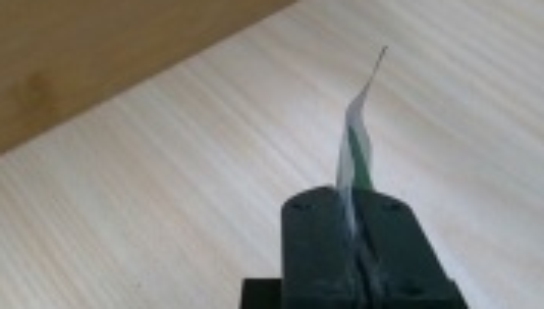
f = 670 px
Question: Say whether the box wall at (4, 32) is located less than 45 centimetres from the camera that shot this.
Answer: yes

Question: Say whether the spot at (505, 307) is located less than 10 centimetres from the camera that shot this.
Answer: no

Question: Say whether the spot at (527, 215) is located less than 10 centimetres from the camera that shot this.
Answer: no

